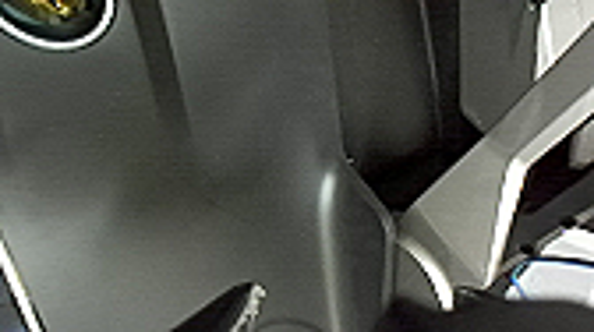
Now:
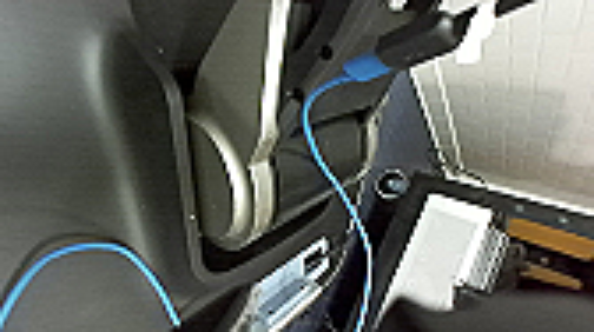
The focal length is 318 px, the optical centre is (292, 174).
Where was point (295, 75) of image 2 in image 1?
[527, 233]
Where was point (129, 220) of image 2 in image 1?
[331, 317]
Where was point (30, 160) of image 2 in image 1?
[278, 284]
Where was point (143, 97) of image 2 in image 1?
[358, 225]
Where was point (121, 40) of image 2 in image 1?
[341, 177]
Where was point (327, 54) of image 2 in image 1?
[566, 221]
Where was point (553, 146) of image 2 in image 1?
out of view
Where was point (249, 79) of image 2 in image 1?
[475, 230]
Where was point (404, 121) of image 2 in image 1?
hidden
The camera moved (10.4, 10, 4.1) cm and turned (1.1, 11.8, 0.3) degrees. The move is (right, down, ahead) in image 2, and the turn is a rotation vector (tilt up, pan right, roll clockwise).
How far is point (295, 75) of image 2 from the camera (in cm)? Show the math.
In image 1: (527, 233)
Lens distortion: small
With the camera's turn undone = (527, 233) rotated by (-1.1, -11.8, -0.3) degrees = (439, 231)
Parallax in y = 231 - 75 = 156 px
Pixels from centre = 231 - 174 = 57 px
Depth = (focal length · move down - pixels from centre · move ahead) / parallax = (318 · 10 - 57 · 4.1) / 156 = (3180 - 233.7) / 156 = 2946.3 / 156 = 18.9 cm
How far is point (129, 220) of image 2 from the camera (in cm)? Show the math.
In image 1: (331, 317)
Lens distortion: small
With the camera's turn undone = (331, 317) rotated by (-1.1, -11.8, -0.3) degrees = (266, 324)
Parallax in x = 266 - 129 = 137 px
Pixels from centre = 266 - 292 = -26 px
Depth = (focal length · move right - pixels from centre · move ahead) / parallax = (318 · 10.4 - (-26) · 4.1) / 137 = (3307.2 - (-106.6)) / 137 = 3413.8 / 137 = 24.9 cm
